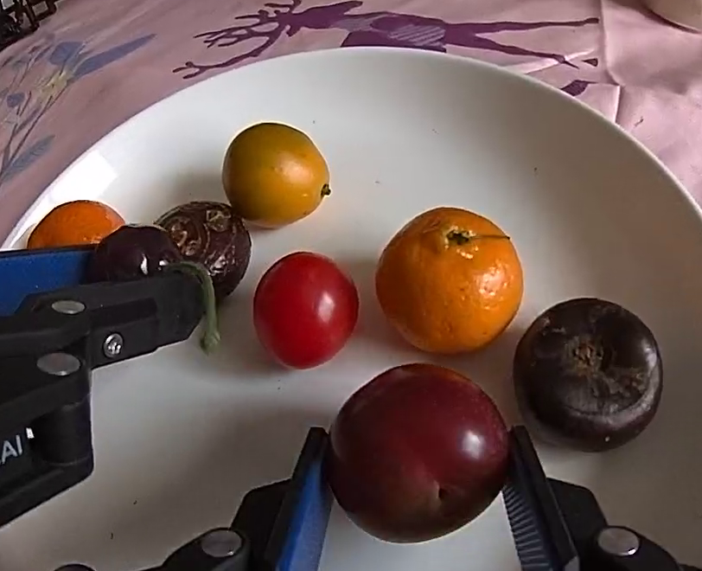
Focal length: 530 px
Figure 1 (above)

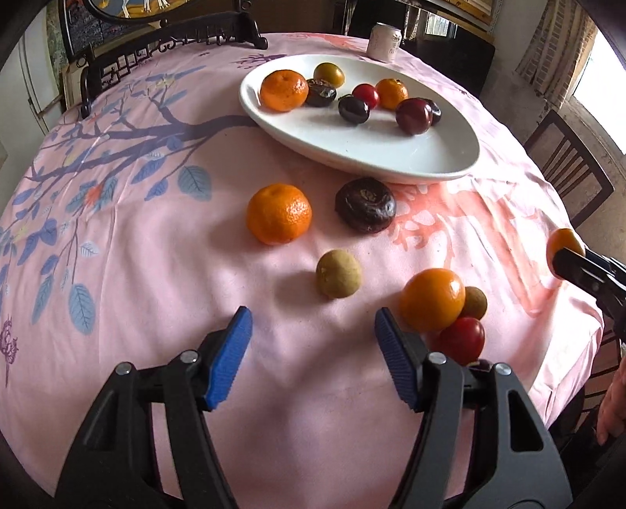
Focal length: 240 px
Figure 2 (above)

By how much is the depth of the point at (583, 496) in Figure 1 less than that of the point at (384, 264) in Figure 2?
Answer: 0.06 m
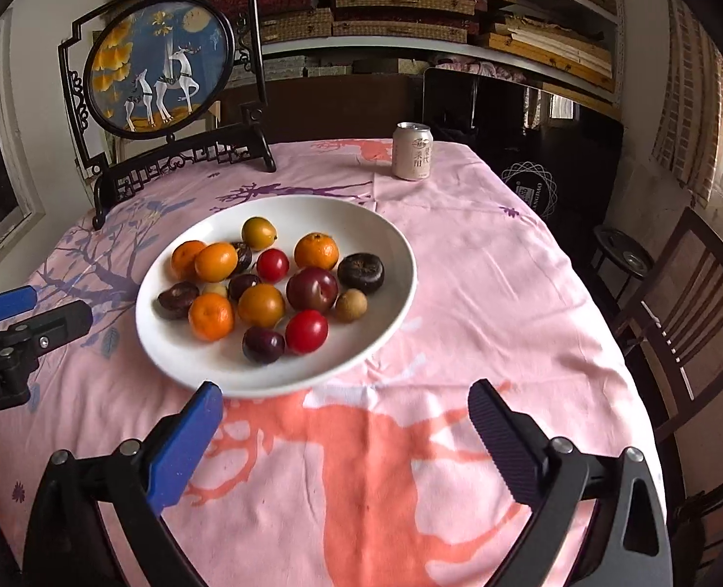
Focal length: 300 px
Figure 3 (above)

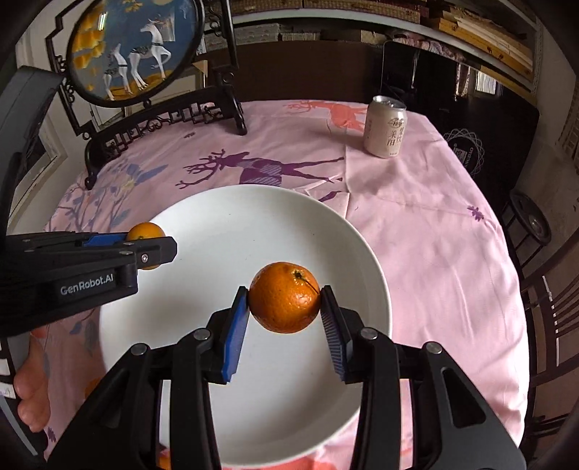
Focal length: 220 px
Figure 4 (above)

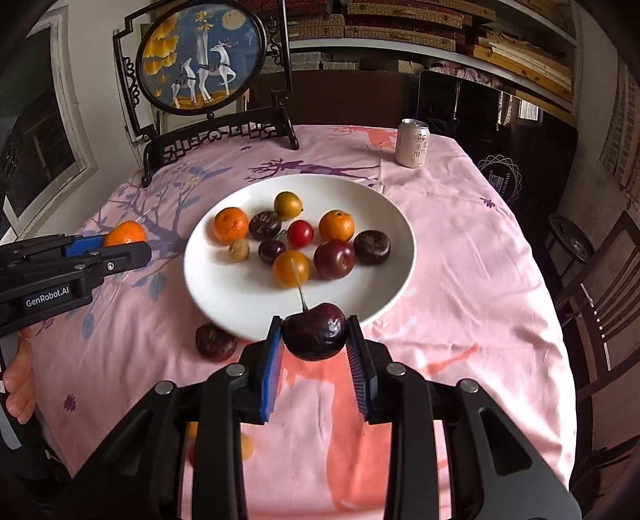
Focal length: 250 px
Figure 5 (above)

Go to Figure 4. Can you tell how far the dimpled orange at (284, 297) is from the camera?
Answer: roughly 0.10 m
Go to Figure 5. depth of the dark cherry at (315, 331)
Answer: roughly 0.11 m
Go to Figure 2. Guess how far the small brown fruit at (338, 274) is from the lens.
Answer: roughly 0.12 m
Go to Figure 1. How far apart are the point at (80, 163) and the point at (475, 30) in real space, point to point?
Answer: roughly 0.21 m
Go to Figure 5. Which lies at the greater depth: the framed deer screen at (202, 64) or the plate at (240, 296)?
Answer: the framed deer screen
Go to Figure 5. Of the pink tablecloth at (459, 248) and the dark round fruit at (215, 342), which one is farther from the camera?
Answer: the pink tablecloth
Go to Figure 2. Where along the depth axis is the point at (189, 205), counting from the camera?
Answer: roughly 0.15 m
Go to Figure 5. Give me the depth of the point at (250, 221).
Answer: roughly 0.29 m
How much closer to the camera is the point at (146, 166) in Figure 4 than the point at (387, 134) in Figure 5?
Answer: 0.23 m
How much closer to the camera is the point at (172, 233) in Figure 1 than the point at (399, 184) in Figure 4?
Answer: 0.09 m
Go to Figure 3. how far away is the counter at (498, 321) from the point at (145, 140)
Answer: roughly 1.57 m
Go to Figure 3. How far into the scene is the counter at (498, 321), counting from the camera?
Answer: roughly 0.24 m
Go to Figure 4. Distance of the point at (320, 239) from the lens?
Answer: roughly 0.20 m
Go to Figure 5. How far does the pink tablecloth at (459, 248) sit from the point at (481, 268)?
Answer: roughly 0.04 m
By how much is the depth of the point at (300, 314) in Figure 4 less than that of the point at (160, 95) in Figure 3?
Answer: 0.27 m
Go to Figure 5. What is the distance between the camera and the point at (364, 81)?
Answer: roughly 0.91 m
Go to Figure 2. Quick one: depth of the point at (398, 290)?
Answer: roughly 0.14 m
